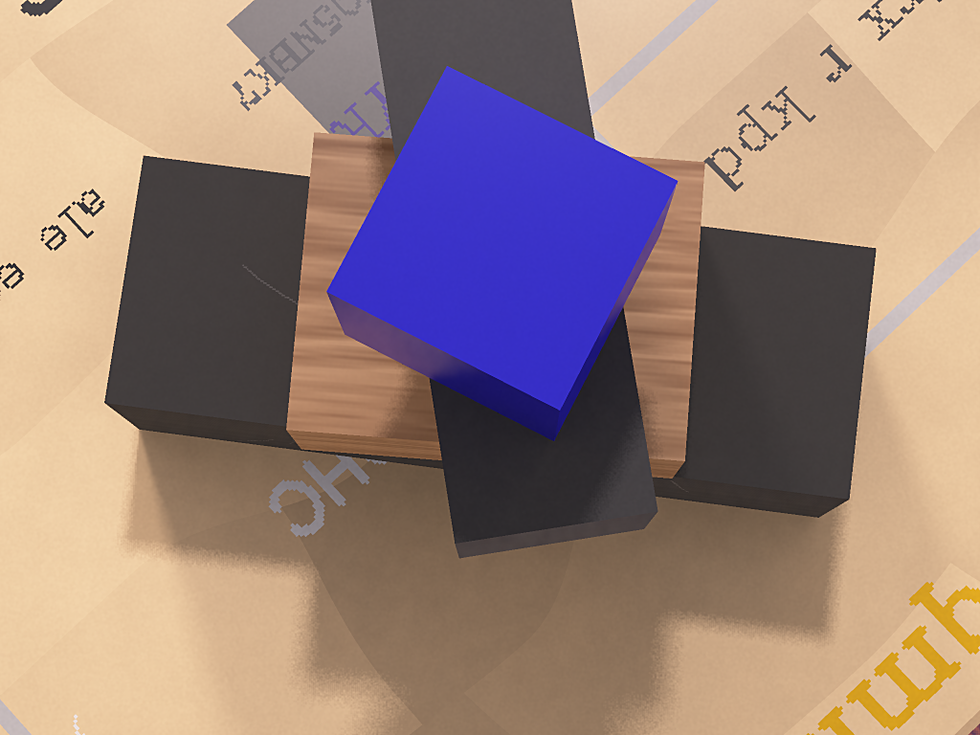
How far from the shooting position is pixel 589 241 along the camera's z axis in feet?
0.942

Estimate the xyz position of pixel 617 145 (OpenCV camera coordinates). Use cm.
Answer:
(2.4, -4.2, 42.2)

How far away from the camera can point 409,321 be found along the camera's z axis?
0.937 feet

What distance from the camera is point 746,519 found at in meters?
0.411

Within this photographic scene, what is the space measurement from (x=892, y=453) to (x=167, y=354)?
13.4cm

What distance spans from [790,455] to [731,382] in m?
0.016

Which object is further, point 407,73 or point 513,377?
point 407,73

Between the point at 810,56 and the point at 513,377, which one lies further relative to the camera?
the point at 810,56

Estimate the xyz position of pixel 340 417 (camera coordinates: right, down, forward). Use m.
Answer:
(-0.023, 0.008, 0.350)

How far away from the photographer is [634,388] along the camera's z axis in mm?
318

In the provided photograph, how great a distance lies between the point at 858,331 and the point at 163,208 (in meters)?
0.120

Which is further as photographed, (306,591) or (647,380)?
(306,591)

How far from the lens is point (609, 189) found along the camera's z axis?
28.8cm

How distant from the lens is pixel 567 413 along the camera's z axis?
0.317 m

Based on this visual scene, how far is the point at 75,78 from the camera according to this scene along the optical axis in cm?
42.4

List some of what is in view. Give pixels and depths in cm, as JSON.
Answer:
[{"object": "block", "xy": [500, 253], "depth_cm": 28.7}]

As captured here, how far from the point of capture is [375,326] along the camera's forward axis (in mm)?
295
